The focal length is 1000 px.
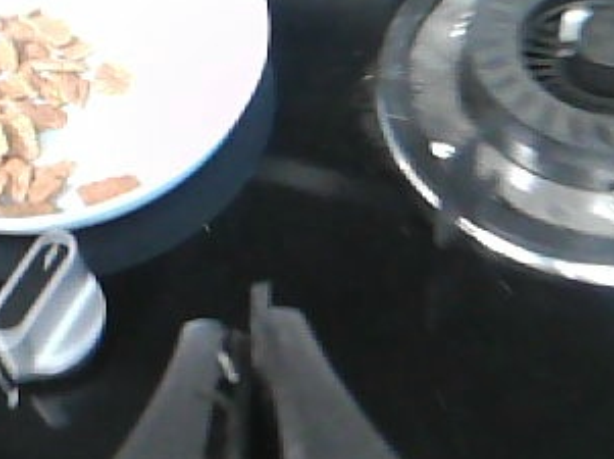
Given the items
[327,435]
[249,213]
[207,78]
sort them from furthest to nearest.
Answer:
1. [207,78]
2. [249,213]
3. [327,435]

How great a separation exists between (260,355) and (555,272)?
29.1cm

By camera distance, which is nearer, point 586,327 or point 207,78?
point 586,327

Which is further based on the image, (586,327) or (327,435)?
(586,327)

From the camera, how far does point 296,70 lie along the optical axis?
438 millimetres

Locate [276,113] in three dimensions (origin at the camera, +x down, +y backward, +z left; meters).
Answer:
(-0.049, -0.426, 0.013)

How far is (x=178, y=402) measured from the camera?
94mm

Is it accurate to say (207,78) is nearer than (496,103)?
No

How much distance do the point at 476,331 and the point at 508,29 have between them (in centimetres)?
12.3

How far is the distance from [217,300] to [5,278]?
0.085m

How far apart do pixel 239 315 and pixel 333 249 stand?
0.044m

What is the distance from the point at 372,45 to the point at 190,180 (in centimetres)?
10.5

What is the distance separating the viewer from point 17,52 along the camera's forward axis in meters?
0.435

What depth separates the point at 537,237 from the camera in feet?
1.233

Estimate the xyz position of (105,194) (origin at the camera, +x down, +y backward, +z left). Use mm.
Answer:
(-14, -400, 81)

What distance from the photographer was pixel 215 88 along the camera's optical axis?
42.5 cm

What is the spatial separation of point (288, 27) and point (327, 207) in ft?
0.331

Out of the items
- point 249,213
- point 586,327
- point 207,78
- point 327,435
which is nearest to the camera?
point 327,435

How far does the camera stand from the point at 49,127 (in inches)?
16.46

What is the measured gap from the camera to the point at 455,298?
37.5cm

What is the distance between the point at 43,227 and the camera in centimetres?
38.1

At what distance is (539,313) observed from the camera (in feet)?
1.220

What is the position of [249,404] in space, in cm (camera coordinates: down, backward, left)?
(1.7, -10.0, 0.6)
